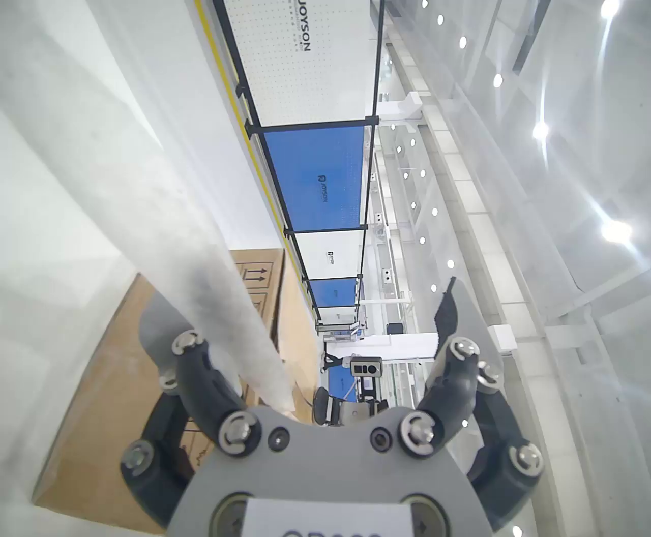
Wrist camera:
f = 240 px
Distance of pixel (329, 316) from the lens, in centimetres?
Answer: 513.8
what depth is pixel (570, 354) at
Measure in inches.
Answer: 135.7
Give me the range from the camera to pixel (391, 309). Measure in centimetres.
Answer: 620.3
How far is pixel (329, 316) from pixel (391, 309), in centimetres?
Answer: 190.9
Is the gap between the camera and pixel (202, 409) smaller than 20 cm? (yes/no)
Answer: Yes.
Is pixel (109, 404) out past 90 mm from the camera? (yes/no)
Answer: Yes.
